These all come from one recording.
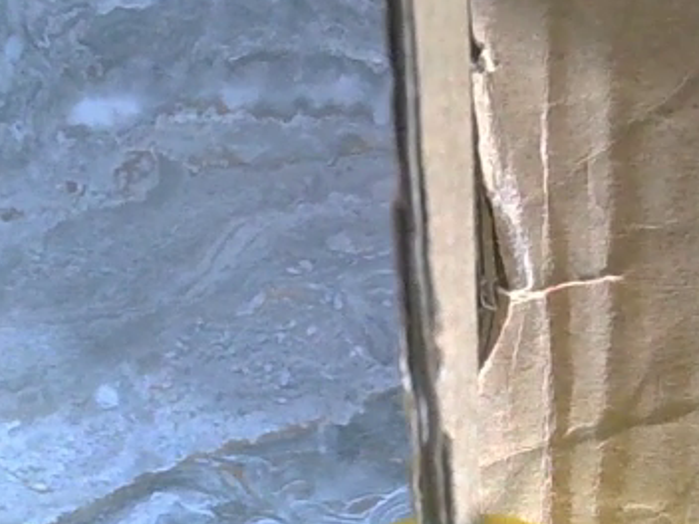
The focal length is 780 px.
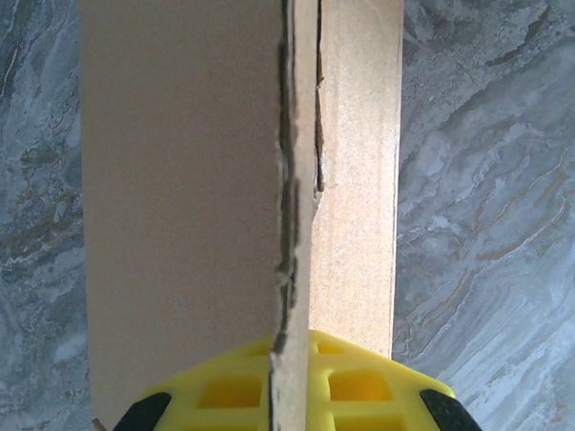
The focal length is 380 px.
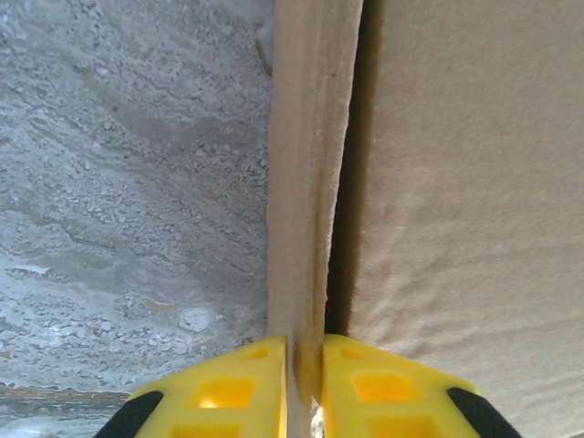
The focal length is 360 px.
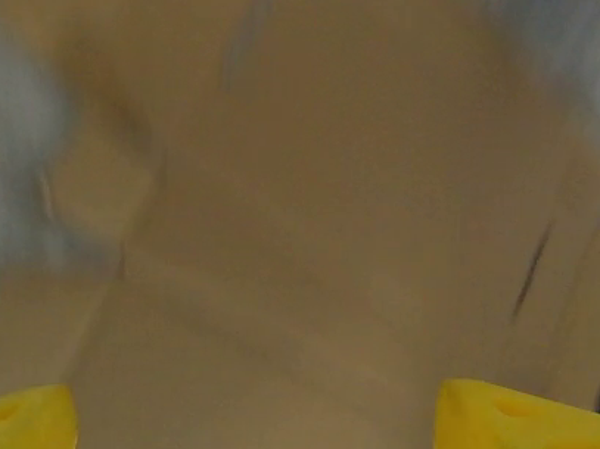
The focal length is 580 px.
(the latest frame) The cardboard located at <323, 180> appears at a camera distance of 32 centimetres.
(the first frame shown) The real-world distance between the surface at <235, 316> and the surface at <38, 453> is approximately 12 centimetres.
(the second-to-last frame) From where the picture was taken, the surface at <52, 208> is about 10 centimetres away.
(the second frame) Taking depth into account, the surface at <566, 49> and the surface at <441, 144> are 8 centimetres apart.
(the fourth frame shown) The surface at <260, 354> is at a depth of 30 centimetres.
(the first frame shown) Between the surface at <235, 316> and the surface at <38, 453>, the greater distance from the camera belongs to the surface at <38, 453>.
